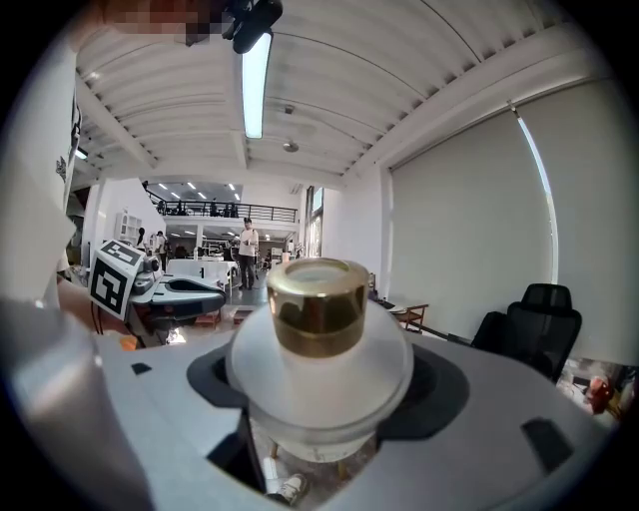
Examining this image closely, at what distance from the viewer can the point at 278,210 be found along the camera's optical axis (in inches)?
259.67

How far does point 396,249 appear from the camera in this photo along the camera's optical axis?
1954 mm

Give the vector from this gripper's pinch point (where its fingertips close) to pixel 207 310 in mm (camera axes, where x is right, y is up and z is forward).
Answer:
(-149, -25, 63)

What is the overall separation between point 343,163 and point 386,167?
86.2 centimetres

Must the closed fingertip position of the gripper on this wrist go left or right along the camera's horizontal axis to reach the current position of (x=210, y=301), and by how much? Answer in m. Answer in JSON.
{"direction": "left", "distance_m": 0.146}

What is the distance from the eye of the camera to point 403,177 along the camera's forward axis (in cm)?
182.1

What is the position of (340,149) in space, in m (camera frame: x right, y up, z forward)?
(0.310, 1.695, 2.147)

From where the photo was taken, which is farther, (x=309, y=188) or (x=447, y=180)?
(x=309, y=188)

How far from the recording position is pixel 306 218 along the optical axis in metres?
6.331

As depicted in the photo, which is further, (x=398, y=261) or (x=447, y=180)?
(x=398, y=261)

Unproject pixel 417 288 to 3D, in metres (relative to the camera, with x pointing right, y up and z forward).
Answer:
(1.141, -0.419, 1.593)

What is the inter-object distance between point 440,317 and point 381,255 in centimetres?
105.0

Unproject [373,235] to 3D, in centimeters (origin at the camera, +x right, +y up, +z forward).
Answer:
(76.7, 27.6, 214.4)

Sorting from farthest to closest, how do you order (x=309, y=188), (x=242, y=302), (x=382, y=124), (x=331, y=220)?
(x=309, y=188)
(x=331, y=220)
(x=242, y=302)
(x=382, y=124)

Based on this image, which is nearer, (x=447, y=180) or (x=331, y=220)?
(x=447, y=180)

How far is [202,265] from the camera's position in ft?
7.466

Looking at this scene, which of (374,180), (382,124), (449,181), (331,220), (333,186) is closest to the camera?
(449,181)

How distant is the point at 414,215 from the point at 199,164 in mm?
3635

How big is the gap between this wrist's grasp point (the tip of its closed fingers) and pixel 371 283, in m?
2.043

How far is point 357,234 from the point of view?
2571 mm

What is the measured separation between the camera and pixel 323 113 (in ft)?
4.717

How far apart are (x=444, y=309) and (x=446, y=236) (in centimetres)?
76.3

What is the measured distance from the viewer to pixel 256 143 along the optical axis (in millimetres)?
1959

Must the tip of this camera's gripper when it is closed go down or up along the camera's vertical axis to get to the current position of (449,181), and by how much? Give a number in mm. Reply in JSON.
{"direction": "up", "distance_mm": 818}

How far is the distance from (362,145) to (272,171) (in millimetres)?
1663

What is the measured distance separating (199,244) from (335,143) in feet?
24.402

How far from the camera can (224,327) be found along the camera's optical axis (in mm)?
2093
